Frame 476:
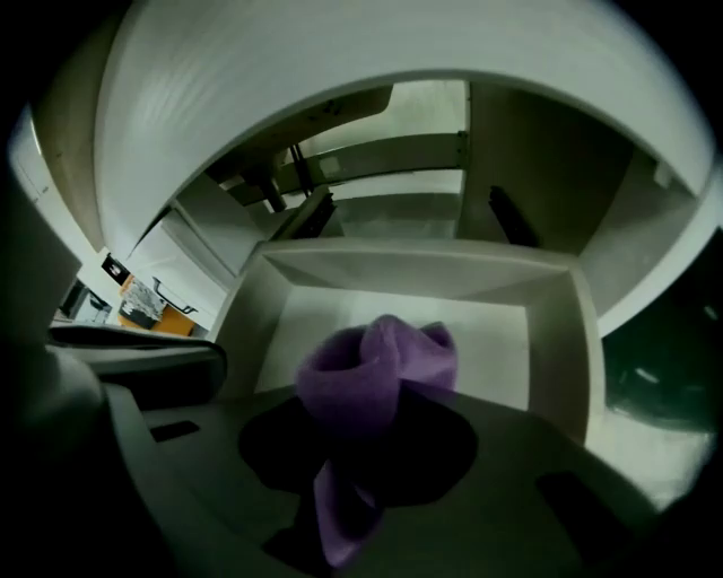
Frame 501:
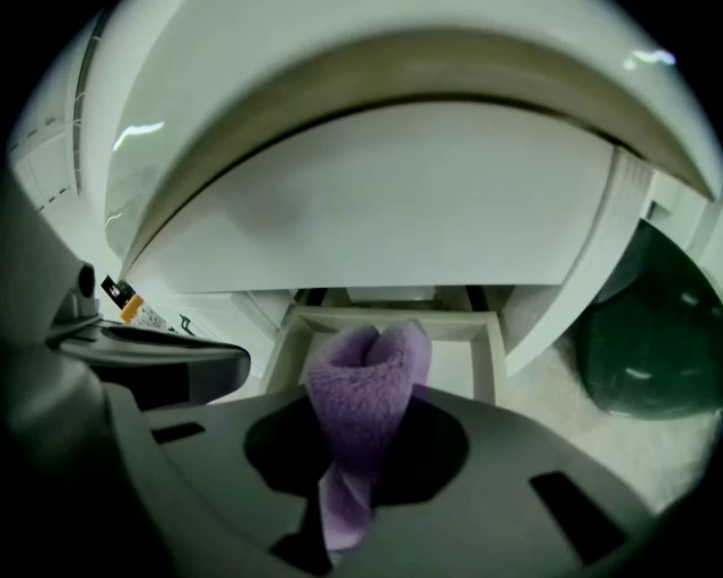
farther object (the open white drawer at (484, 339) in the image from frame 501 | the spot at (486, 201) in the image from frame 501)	The open white drawer at (484, 339) in the image from frame 501.
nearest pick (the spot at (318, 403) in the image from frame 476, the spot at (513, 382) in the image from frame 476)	The spot at (318, 403) in the image from frame 476.
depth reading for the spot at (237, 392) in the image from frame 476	11.9 centimeters.
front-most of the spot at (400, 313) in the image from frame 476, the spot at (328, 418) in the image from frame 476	The spot at (328, 418) in the image from frame 476.
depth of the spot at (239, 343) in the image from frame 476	12.4 centimeters.
